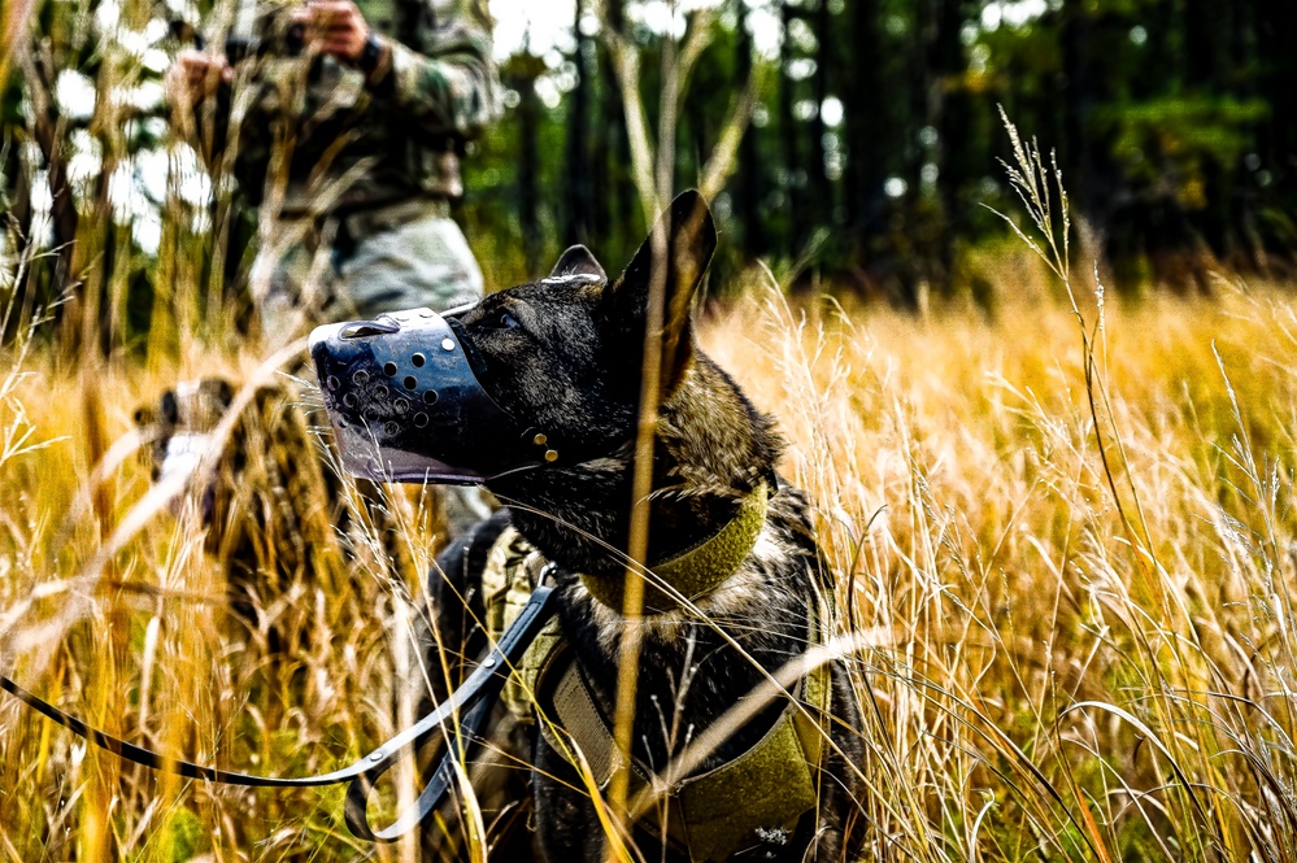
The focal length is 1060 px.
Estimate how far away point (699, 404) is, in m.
0.73
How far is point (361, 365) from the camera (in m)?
0.64
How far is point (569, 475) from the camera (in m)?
0.72
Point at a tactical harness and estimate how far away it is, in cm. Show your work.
Position in the image: (587, 722)
Opposite edges: (491, 550), (800, 815)
Size in pixels = √((800 − 491)² + (815 − 550)²) = 407 px
True size ≈ 26.6 cm
Distance = focal length × true size ÷ size in pixels = 1060 × 26.6 ÷ 407 = 69.3 cm
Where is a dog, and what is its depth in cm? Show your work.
Position in the image: (588, 540)
Opposite edges: (547, 280), (749, 857)
Size in pixels = √((749 − 547)² + (857 − 280)²) = 611 px
True size ≈ 41.3 cm
Distance = focal length × true size ÷ size in pixels = 1060 × 41.3 ÷ 611 = 71.6 cm
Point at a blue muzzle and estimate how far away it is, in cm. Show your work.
Position in the image: (417, 402)
Opposite edges: (310, 338), (529, 467)
Size in pixels = √((529 − 310)² + (467 − 338)²) = 254 px
True size ≈ 15.6 cm
Distance = focal length × true size ÷ size in pixels = 1060 × 15.6 ÷ 254 = 65.1 cm
